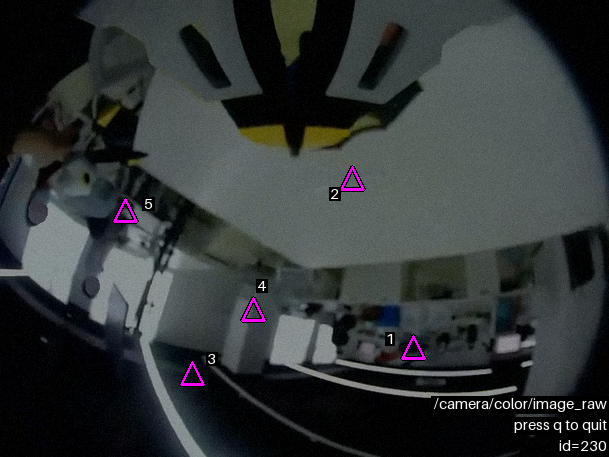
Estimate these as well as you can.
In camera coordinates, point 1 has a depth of 4.20 m.
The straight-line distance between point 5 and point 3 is 4.07 m.
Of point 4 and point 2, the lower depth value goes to point 2.
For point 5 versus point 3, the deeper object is point 3.
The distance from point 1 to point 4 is 4.35 m.
